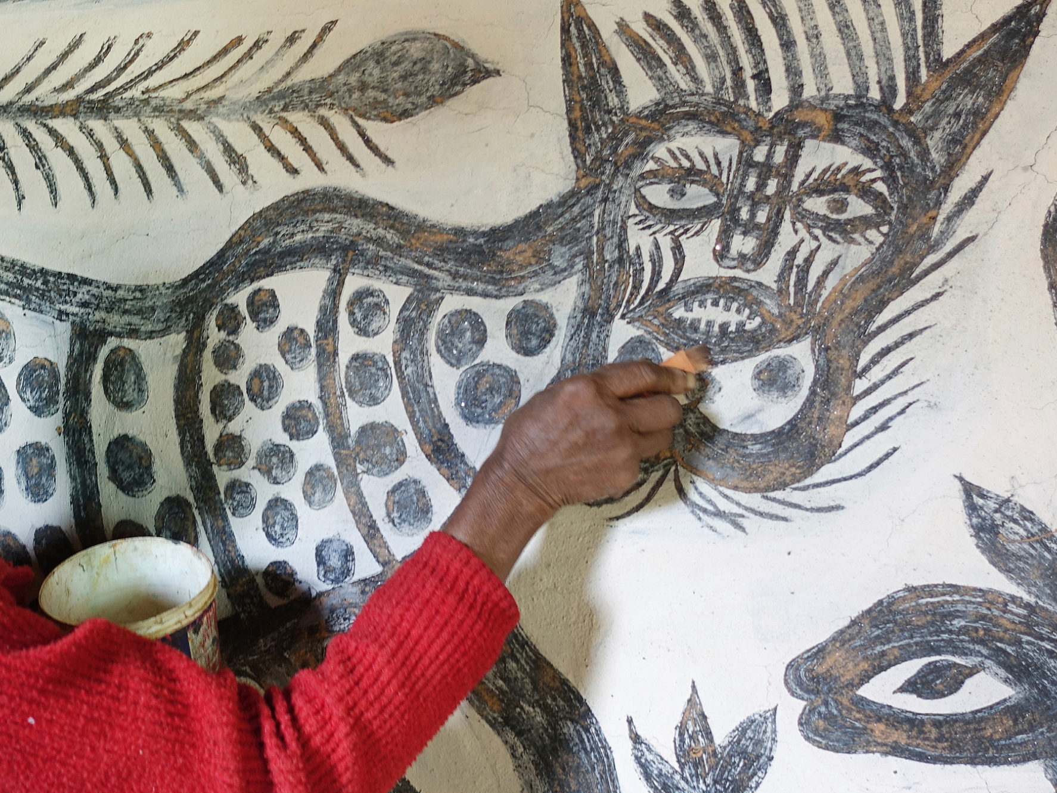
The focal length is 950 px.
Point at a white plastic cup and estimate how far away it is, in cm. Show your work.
Location: (140, 592)
Opposite edges: (50, 573), (214, 609)
Span in pixels = √((214 − 50)² + (609 − 573)²) = 168 px
Real span ≈ 10.0 cm
Distance from the camera = focal length × real span ÷ span in pixels = 950 × 10.0 ÷ 168 = 56.5 cm
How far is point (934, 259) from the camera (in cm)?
47.5
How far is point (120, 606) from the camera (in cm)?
57.3
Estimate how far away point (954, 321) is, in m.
0.474
